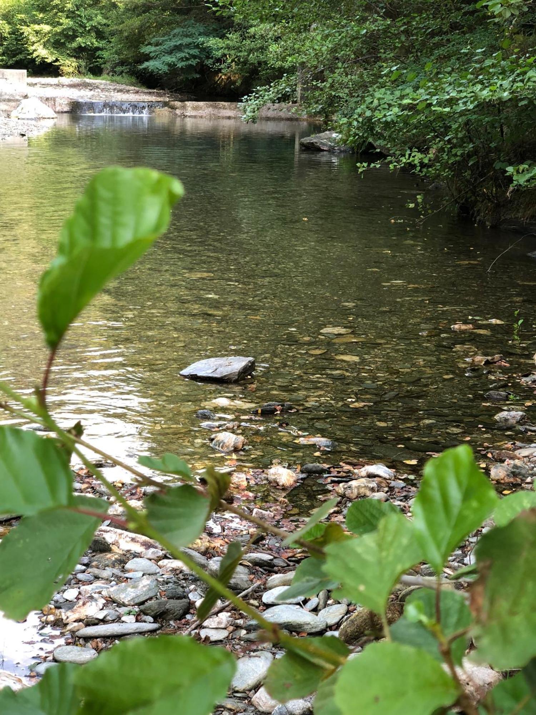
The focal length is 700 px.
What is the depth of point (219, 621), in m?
2.113
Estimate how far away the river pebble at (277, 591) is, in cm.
226.6
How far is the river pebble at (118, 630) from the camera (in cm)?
208.8
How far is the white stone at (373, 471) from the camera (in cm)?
369.3
